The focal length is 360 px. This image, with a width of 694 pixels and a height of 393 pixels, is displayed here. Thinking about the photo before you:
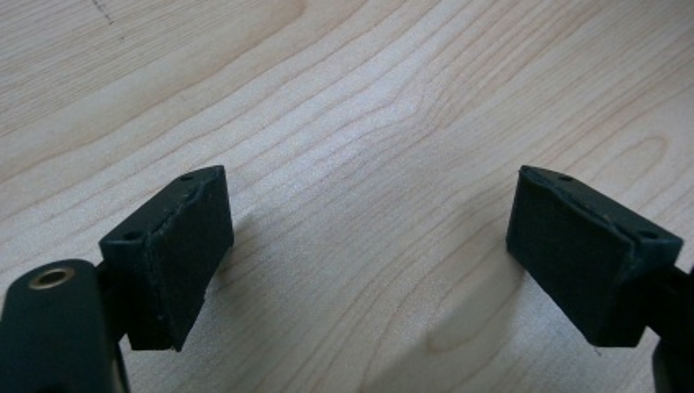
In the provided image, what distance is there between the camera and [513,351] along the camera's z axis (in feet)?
0.294

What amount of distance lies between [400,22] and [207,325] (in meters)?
0.124

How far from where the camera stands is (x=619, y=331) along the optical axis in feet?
0.206

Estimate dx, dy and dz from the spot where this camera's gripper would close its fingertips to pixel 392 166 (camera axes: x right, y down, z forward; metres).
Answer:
(0.009, -0.005, 0.003)

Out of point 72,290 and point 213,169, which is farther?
point 213,169

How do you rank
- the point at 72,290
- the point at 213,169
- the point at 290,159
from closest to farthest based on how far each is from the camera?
the point at 72,290 < the point at 213,169 < the point at 290,159

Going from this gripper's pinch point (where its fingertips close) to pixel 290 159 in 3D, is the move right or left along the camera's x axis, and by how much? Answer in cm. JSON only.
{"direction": "left", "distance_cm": 2.2}

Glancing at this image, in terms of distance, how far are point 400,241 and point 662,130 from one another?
0.326ft

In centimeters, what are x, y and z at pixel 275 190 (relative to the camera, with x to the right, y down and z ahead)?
(-2.1, -0.2, 10.6)

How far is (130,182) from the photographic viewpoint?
106mm

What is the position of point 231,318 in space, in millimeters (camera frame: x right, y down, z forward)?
(-30, 31, 92)

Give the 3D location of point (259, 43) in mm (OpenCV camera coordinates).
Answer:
(-32, -57, 131)

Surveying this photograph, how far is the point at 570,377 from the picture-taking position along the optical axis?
87 millimetres

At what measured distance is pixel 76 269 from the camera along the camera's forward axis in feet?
0.208

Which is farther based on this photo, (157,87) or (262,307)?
(157,87)

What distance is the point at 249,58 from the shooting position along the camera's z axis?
128mm

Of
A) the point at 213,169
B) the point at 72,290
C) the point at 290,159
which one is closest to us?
the point at 72,290

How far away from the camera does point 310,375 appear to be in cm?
8.7

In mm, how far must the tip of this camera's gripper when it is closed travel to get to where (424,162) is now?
21

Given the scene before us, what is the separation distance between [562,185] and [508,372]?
0.157 ft

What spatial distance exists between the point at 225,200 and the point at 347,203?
3.5 centimetres

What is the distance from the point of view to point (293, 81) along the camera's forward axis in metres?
0.124

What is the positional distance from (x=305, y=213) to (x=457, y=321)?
0.051 m

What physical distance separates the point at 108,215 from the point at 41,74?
6.4cm

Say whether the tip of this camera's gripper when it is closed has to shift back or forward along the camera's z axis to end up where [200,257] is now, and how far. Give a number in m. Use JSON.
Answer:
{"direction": "back", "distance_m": 0.029}

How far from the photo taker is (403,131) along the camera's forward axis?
116 millimetres

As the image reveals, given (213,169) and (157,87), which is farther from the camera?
(157,87)
